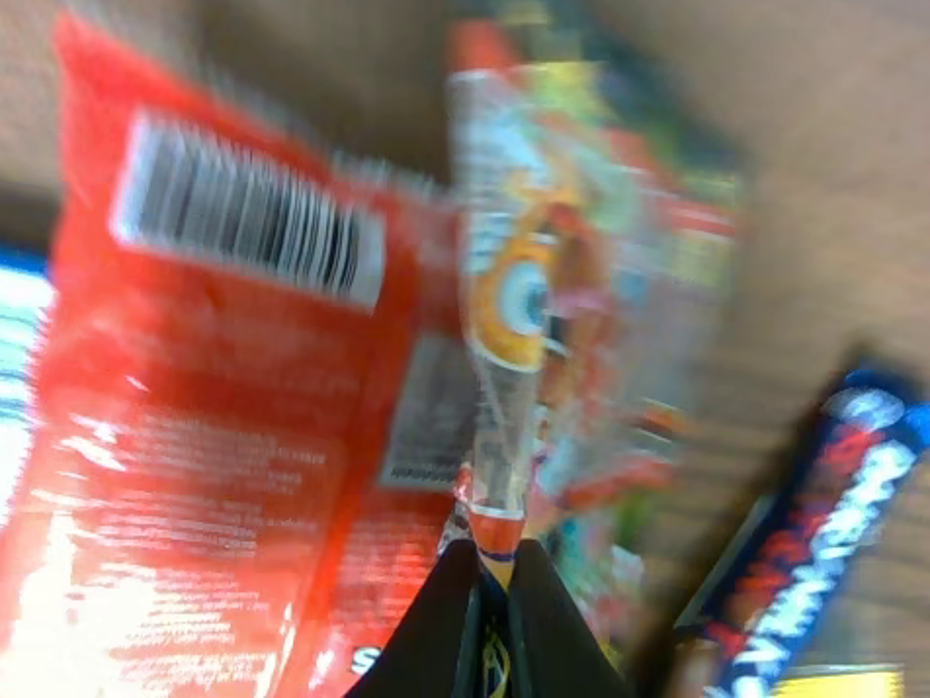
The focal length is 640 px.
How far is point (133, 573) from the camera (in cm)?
10.4
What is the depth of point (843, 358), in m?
0.19
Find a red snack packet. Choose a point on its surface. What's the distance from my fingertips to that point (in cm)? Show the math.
Where the fingertips would meet: at (483, 571), depth ≈ 9.5 cm
Red snack packet: at (217, 548), depth ≈ 10.8 cm
Forward = object depth - fingertip depth = 10.8 - 9.5 = 1.3 cm
Right of the fingertips ≈ -4.6 cm
Down from the fingertips ≈ 0.1 cm
Distance = √(forward² + right² + down²) = √(1.3² + (-4.6)² + 0.1²) = 4.8 cm
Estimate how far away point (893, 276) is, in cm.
19.6
